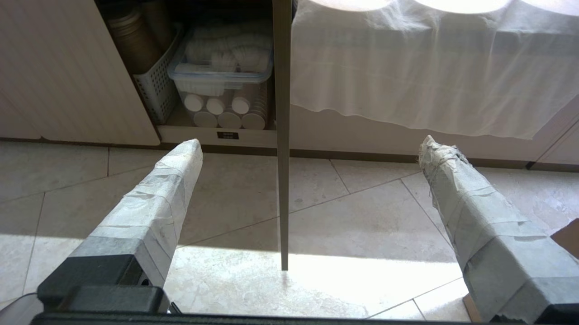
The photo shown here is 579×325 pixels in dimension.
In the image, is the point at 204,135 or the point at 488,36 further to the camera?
the point at 204,135

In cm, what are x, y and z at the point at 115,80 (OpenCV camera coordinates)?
(-49.1, -23.4, 80.3)

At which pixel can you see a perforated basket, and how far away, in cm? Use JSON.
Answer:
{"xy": [156, 85], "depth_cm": 93.0}

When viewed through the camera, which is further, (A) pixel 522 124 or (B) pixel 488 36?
(A) pixel 522 124

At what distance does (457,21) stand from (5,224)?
1.349m

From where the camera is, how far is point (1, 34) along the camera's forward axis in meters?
0.710

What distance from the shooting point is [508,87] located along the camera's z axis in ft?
2.475

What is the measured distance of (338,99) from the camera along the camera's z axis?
2.713ft

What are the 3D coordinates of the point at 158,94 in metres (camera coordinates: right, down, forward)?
(-0.435, -0.231, 0.949)

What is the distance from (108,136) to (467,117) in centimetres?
113.9

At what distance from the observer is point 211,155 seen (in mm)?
1051

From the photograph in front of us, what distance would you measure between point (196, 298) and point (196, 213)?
0.824ft

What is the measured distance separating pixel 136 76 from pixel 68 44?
17.6 cm

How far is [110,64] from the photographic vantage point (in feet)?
2.502

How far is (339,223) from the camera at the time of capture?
0.889 m

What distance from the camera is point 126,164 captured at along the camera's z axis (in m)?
1.017

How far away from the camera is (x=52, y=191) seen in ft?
3.063
